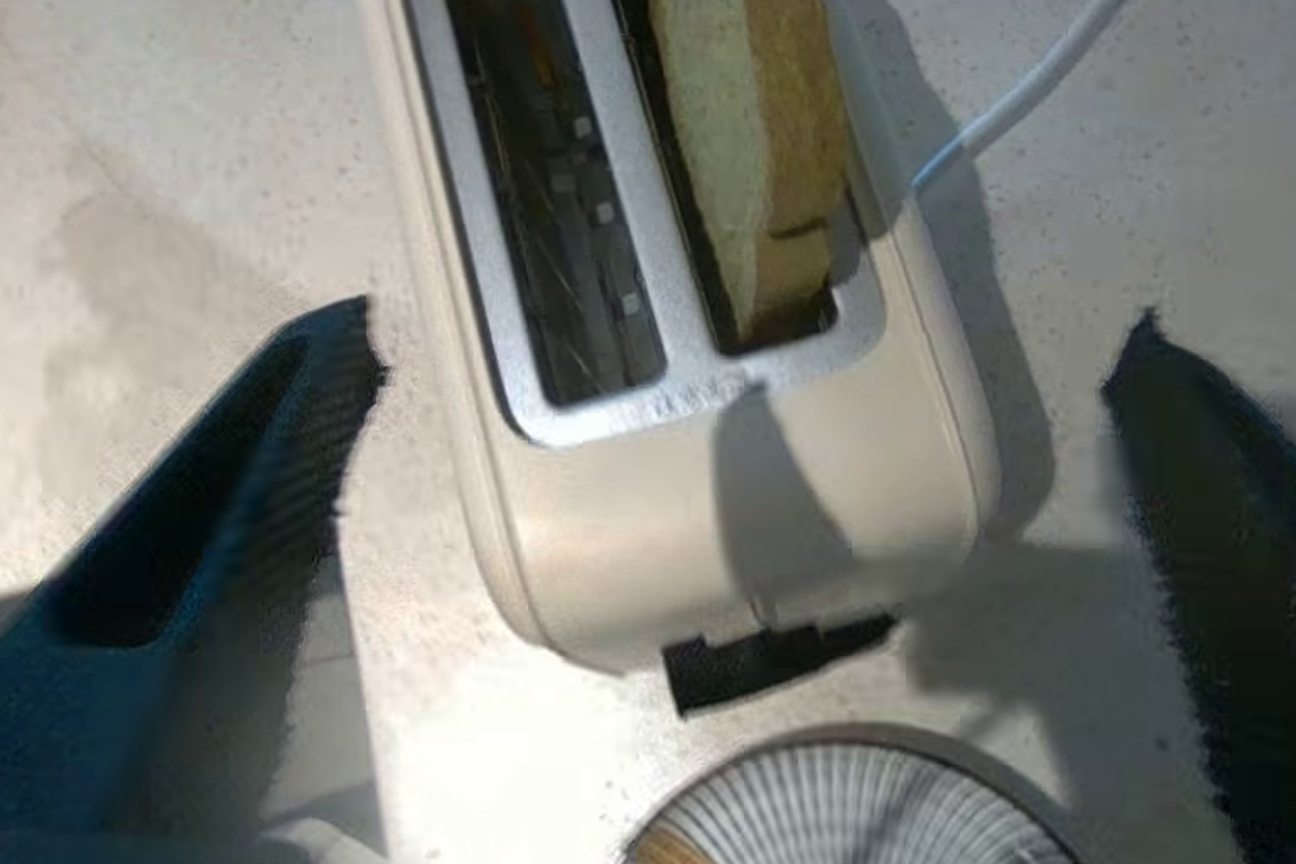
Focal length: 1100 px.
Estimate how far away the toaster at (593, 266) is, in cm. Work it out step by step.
True span ≈ 12.1 cm
Edge pixels: (422, 317), (904, 175)
Span in the image = √((904 - 422)² + (317 - 175)²) = 502 px
Depth = focal length × true span / span in the image = 1100 × 12.1 / 502 = 26.5 cm
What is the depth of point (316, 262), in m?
0.449
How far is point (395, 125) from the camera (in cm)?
27.9
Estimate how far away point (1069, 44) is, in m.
0.418
